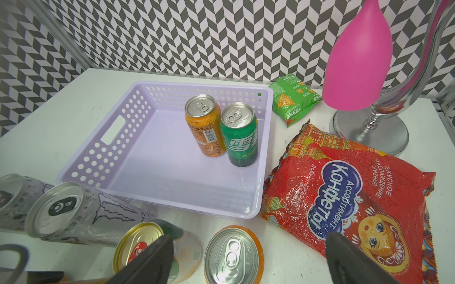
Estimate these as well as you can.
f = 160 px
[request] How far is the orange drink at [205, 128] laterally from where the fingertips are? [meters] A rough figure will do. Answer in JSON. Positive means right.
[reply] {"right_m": -0.06}
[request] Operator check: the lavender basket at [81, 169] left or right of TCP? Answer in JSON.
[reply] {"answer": "left"}
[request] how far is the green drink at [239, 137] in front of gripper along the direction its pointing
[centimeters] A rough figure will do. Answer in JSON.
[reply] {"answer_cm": 18}
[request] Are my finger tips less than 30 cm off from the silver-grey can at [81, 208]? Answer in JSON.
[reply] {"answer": true}
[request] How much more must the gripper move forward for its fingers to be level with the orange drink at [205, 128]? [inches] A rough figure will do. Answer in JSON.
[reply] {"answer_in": 8}
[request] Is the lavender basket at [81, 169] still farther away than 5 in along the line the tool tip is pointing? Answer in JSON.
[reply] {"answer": true}
